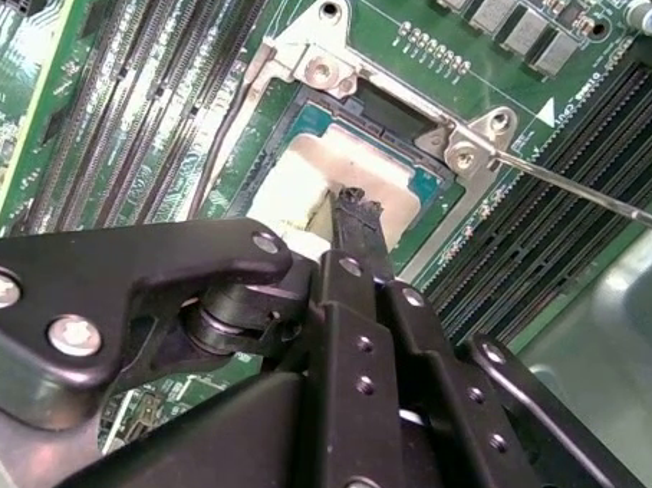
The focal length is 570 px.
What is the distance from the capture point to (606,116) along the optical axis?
16.0 centimetres

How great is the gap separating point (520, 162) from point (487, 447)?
9.1 centimetres

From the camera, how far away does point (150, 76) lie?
149 millimetres

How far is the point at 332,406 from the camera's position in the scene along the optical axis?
7.5 cm

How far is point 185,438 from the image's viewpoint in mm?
66

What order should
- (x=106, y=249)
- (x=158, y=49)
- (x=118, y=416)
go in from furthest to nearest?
(x=118, y=416), (x=158, y=49), (x=106, y=249)

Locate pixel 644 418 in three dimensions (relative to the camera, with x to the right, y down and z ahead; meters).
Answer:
(0.088, 0.048, 0.157)

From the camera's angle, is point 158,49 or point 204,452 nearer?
point 204,452

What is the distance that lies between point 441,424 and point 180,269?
0.160 ft

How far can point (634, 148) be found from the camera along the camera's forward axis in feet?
0.54

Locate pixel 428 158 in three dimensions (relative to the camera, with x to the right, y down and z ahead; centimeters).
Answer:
(2.9, -2.4, 16.3)

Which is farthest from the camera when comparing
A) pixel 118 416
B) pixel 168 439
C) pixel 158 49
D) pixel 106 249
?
pixel 118 416

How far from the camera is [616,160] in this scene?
0.550ft

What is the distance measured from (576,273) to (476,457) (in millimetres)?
125

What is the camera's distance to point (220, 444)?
0.07 metres

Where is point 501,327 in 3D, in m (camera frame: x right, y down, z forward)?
(0.061, 0.029, 0.198)

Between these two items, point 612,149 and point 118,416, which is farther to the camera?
point 118,416

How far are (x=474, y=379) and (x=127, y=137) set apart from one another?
11.2cm

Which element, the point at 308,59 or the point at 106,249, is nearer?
the point at 106,249

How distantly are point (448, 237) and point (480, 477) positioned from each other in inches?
4.35

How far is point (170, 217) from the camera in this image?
0.561 ft

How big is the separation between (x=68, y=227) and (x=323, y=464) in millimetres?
134

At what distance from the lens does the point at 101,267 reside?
82 mm
